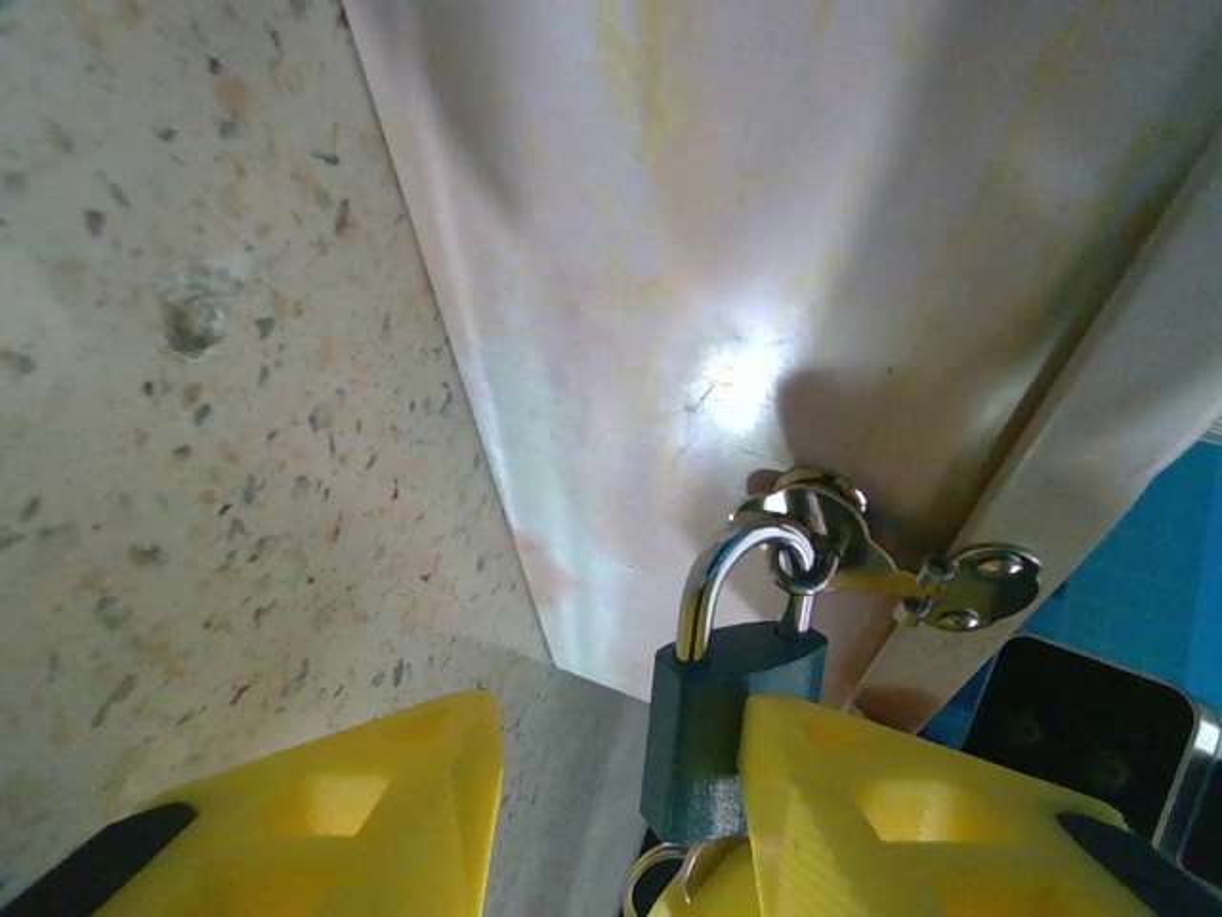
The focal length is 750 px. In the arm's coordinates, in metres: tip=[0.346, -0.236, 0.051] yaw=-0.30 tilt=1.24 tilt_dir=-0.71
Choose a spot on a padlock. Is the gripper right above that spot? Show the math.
Padlock: at (736, 717)
Spot straight below the gripper: (620, 730)
Error right in the image ≈ 0.007 m
Error up in the image ≈ 0.001 m
Image right, in the arm's axes = (cos(yaw), sin(yaw)) = (cos(-0.30), sin(-0.30)) = (0.955, -0.296)
Image up, in the arm's axes = (-sin(yaw), cos(yaw)) = (0.296, 0.955)
Move = error right × image right + error up × image up = 0.007 × (0.955, -0.296) + 0.001 × (0.296, 0.955) = (0.007, -0.001) m
Goal = tip + move = (0.346, -0.236) + (0.007, -0.001) = (0.353, -0.237) m
Length of the move = √(0.007² + (-0.001)²) = 0.007 m
Lined up (within 0.02 m)? 0.007 < 0.02, so yes
